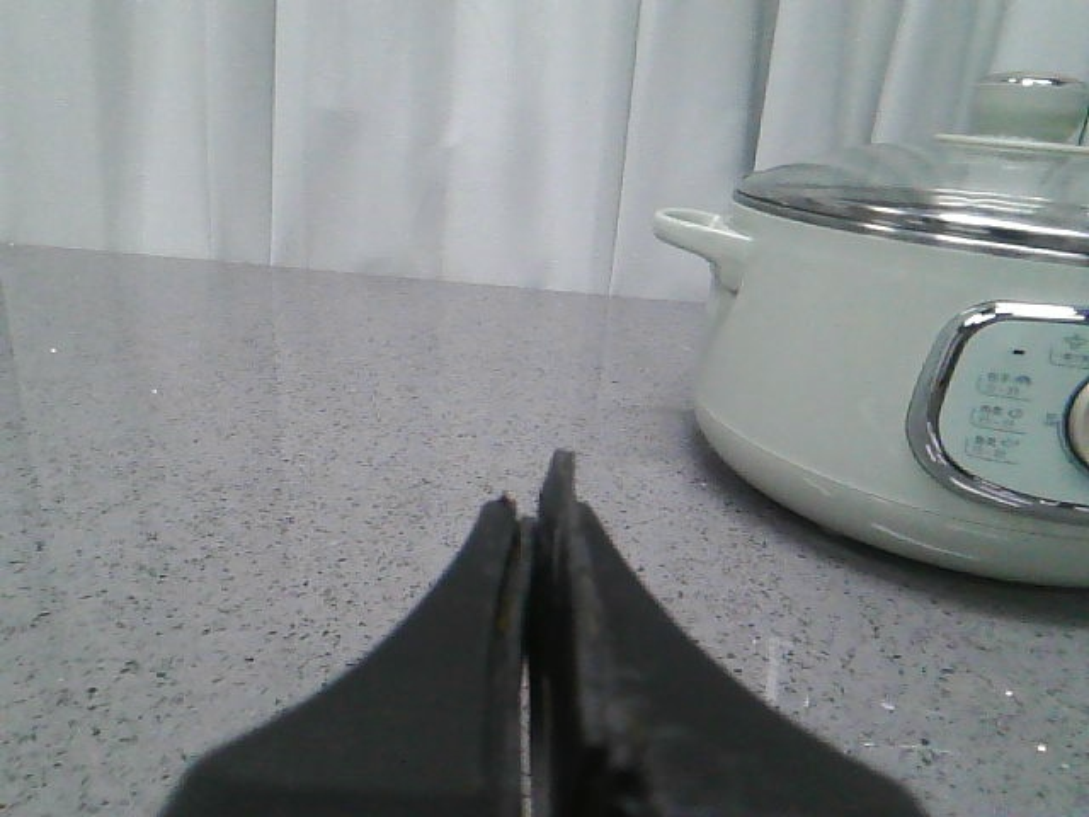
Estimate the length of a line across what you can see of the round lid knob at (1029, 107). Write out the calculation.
True size ≈ 2.7 cm
Opposite edges: (1027, 139), (1033, 73)
Size in pixels = √((1033 - 1027)² + (139 - 73)²) = 66 px
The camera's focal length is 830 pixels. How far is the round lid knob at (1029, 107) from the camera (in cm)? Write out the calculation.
Distance = focal length · true size / size in pixels = 830 · 2.7 / 66 = 34.0 cm
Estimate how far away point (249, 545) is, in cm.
31.8
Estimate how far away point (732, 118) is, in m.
0.737
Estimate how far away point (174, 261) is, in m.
0.772
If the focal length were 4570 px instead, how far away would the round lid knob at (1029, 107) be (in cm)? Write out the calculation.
Distance = focal length · true size / size in pixels = 4570 · 2.7 / 66 = 187.0 cm
